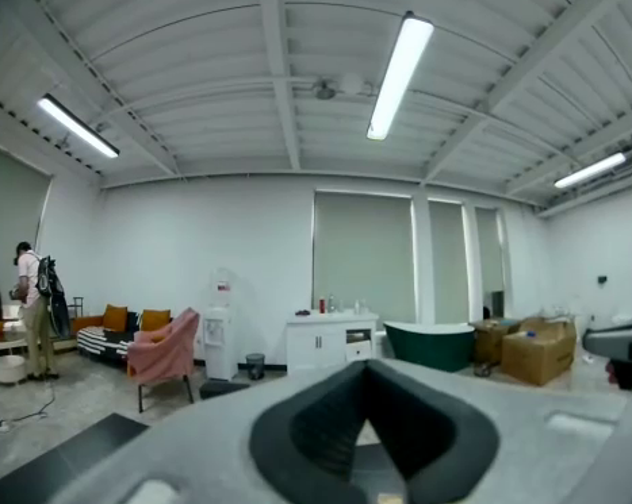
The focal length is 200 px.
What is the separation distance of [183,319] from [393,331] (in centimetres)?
278.0

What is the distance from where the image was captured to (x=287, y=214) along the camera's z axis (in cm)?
361.0

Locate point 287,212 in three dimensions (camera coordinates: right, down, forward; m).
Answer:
(-0.505, -0.688, 3.613)

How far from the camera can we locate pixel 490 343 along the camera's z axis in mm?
2184

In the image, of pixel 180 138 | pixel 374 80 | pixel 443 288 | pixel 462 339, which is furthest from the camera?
pixel 443 288

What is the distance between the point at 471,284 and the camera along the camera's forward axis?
3.302 meters

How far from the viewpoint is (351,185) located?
3.734m

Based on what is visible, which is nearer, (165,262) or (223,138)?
(223,138)

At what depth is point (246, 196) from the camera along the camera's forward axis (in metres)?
3.659

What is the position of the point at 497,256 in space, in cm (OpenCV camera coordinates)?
(397.6, 5.5, 344.6)

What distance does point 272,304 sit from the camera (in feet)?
10.822

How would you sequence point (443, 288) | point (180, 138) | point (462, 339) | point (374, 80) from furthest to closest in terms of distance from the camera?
point (443, 288), point (180, 138), point (462, 339), point (374, 80)

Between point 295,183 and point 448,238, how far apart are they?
3.171 m

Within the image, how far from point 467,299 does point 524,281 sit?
5.429 feet

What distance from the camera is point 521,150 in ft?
7.147

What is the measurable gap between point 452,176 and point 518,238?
90.85 inches

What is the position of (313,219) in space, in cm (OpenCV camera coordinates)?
(-5.4, -57.2, 360.2)

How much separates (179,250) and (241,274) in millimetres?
1275

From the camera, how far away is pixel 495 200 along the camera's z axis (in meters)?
3.543

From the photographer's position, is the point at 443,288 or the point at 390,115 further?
the point at 443,288

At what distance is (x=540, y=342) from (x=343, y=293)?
303.5cm

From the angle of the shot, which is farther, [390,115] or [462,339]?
[462,339]

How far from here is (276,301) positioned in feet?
10.858
